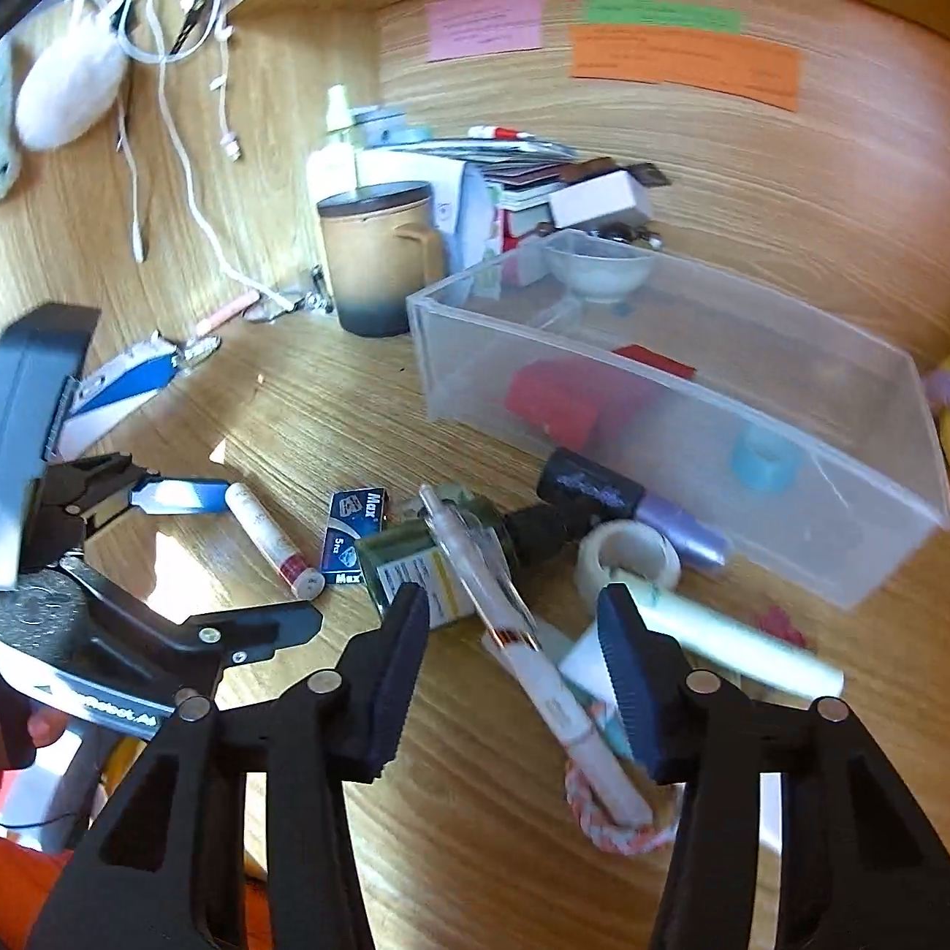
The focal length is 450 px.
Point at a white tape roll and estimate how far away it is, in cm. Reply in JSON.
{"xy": [628, 560], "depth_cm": 16.9}
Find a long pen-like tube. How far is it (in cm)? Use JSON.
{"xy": [519, 629], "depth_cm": 13.0}
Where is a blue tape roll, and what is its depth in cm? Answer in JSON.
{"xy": [764, 457], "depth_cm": 14.9}
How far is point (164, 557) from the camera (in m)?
0.190
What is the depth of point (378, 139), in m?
0.368
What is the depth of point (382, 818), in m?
0.117
